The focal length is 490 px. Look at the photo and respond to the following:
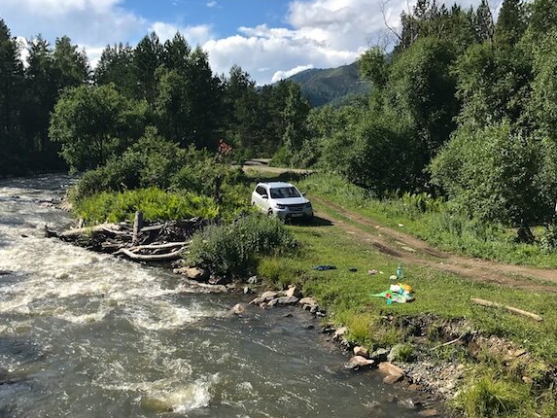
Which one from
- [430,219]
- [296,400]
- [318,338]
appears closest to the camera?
[296,400]

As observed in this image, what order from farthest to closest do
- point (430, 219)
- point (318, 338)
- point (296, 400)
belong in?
point (430, 219) → point (318, 338) → point (296, 400)

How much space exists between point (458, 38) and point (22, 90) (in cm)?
5484

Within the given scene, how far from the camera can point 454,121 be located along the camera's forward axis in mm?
37504

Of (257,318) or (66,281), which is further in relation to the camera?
(66,281)

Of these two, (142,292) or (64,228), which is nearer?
(142,292)

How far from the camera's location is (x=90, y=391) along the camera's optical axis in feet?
33.0

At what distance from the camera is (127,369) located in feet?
36.2

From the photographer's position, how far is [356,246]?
20670 millimetres

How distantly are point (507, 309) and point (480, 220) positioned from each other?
389 inches

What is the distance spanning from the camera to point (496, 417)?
30.6 feet

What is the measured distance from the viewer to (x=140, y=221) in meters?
22.8

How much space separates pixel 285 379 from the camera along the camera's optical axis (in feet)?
36.0

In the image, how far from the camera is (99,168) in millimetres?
34418

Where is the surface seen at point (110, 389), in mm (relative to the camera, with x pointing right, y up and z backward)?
(-3536, -3790, -10158)

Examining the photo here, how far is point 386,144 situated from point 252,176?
17287 millimetres

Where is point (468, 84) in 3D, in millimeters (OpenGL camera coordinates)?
(12339, 8194, -33459)

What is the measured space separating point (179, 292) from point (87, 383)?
6.54 meters

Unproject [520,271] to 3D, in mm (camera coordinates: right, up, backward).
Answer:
(7926, -2061, -17034)

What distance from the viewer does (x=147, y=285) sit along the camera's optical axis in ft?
57.2

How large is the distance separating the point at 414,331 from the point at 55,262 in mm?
14488

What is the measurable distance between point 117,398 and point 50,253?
13.5 meters

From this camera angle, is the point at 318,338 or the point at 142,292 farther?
the point at 142,292
